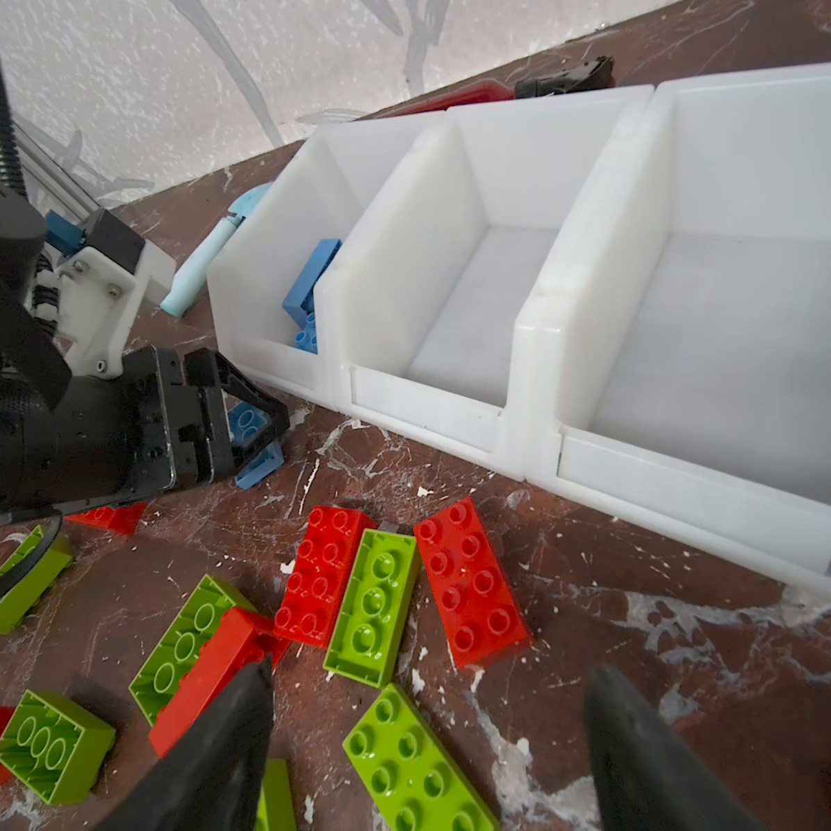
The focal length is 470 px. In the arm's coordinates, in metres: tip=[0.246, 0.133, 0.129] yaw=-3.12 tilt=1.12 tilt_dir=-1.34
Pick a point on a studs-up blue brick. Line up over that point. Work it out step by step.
Studs-up blue brick: pixel (246, 420)
Spot straight below the gripper: (538, 726)
Error right in the image ~ -0.158 m
Error up in the image ~ 0.163 m
Image right, in the arm's axes = (cos(yaw), sin(yaw)) = (cos(-3.12), sin(-3.12)) = (-1.000, -0.022)
Image up, in the arm's axes = (-sin(yaw), cos(yaw)) = (0.022, -1.000)
Move = error right * image right + error up * image up = -0.158 * (-1.000, -0.022) + 0.163 * (0.022, -1.000) = (0.162, -0.160) m
New position = tip + move = (0.246, 0.133) + (0.162, -0.160) = (0.408, -0.027) m
Distance to move = sqrt(0.162**2 + (-0.160)**2) = 0.228 m
Lined up to begin with (within 0.02 m)? 0.228 >= 0.02, so no
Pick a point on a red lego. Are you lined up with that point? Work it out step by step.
Red lego: pixel (477, 607)
Spot straight below the gripper: (538, 726)
Error right in the image ~ -0.016 m
Error up in the image ~ 0.040 m
Image right, in the arm's axes = (cos(yaw), sin(yaw)) = (cos(-3.12), sin(-3.12)) = (-1.000, -0.022)
Image up, in the arm's axes = (-sin(yaw), cos(yaw)) = (0.022, -1.000)
Move = error right * image right + error up * image up = -0.016 * (-1.000, -0.022) + 0.040 * (0.022, -1.000) = (0.017, -0.040) m
New position = tip + move = (0.246, 0.133) + (0.017, -0.040) = (0.263, 0.093) m
Distance to move = sqrt(0.017**2 + (-0.040)**2) = 0.043 m
Lined up (within 0.02 m)? 0.043 >= 0.02, so no
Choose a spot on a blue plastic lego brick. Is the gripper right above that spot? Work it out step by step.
Blue plastic lego brick: pixel (297, 304)
Spot straight below the gripper: (538, 726)
Error right in the image ~ -0.127 m
Error up in the image ~ 0.244 m
Image right, in the arm's axes = (cos(yaw), sin(yaw)) = (cos(-3.12), sin(-3.12)) = (-1.000, -0.022)
Image up, in the arm's axes = (-sin(yaw), cos(yaw)) = (0.022, -1.000)
Move = error right * image right + error up * image up = -0.127 * (-1.000, -0.022) + 0.244 * (0.022, -1.000) = (0.132, -0.241) m
New position = tip + move = (0.246, 0.133) + (0.132, -0.241) = (0.378, -0.108) m
Distance to move = sqrt(0.132**2 + (-0.241)**2) = 0.275 m
Lined up (within 0.02 m)? 0.275 >= 0.02, so no
